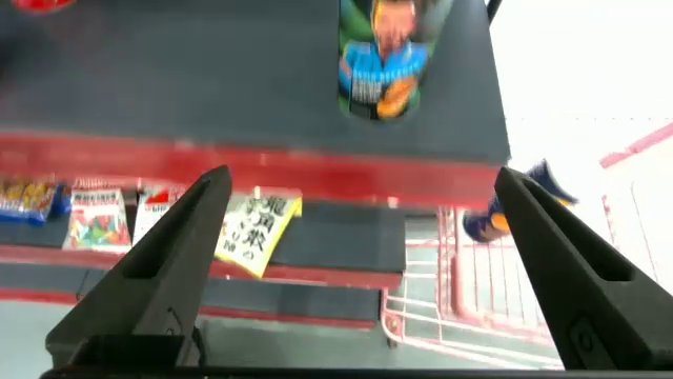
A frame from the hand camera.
Prompt: For the log: distance between the spot at pixel (266, 87) and the spot at pixel (230, 77)?
A: 5 cm B: 3 cm
Response: B

Prompt: For the log: distance between the spot at pixel (303, 142) and the spot at pixel (245, 304)?
A: 83 cm B: 174 cm
Response: A

Prompt: For the log: distance between the spot at pixel (473, 158) and the spot at pixel (139, 118)?
A: 26 cm B: 9 cm C: 5 cm D: 15 cm
Response: A

Prompt: From this vantage point, how far off is the spot at pixel (266, 87)?
A: 48 cm B: 28 cm C: 83 cm D: 17 cm
Response: B

Prompt: Depth reading at the spot at pixel (230, 77)?
A: 7 cm B: 29 cm C: 14 cm D: 3 cm
Response: B

Prompt: What distance is the spot at pixel (139, 118) from the camera at?
A: 27 cm B: 39 cm
Response: A

